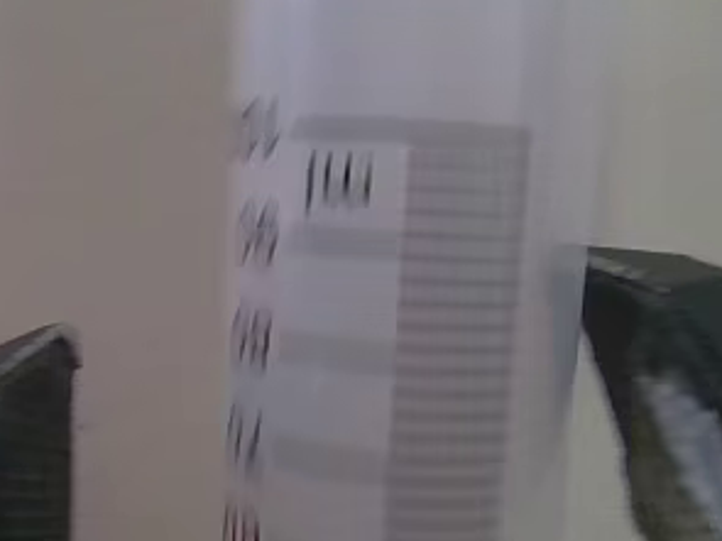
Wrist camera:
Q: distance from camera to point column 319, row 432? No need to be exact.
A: ~3 inches
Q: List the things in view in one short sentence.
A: A pale translucent tube with a printed scale and two dark gripper fingers are in view.
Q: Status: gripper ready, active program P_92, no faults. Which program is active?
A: P_92
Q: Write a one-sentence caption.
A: A blurry close-up of a clear, graduated tube between dark gripper fingers.
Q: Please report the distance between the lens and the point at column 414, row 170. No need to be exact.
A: ~3 inches
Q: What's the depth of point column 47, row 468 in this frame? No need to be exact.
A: ~3 inches
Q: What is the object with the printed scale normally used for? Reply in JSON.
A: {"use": "measuring liquid volume"}
